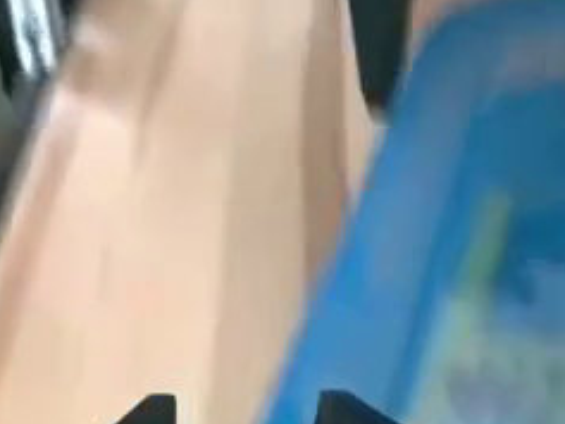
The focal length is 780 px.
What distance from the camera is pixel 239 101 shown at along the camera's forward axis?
1.062 ft

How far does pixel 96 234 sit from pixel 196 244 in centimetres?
4.5

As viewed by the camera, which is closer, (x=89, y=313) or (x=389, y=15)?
(x=389, y=15)

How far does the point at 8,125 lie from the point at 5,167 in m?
0.04

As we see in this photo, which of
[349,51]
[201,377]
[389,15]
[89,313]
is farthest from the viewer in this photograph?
[349,51]

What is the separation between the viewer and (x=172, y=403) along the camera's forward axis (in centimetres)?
9.6

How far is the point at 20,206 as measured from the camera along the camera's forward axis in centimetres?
31.8

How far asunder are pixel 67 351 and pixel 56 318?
18 millimetres

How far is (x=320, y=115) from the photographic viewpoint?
0.30 m

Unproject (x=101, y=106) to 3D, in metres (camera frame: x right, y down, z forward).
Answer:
(-0.084, -0.049, 0.354)

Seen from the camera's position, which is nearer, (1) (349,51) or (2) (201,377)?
(2) (201,377)

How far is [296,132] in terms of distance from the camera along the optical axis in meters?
0.30

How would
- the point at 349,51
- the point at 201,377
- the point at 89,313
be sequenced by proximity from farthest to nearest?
the point at 349,51, the point at 89,313, the point at 201,377

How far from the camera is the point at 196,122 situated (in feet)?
1.06

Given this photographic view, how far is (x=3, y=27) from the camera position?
440 millimetres

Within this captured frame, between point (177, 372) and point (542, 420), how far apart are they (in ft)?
0.35

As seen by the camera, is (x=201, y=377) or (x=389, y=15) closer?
(x=389, y=15)

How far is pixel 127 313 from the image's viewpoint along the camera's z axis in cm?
25.5

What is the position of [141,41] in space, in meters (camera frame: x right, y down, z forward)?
(-0.070, -0.084, 0.386)

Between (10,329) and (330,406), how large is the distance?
7.72 inches

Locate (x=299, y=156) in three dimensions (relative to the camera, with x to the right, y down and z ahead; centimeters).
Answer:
(0.5, -2.0, 28.8)

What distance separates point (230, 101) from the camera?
0.33 m

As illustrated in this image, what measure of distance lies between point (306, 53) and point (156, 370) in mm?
160
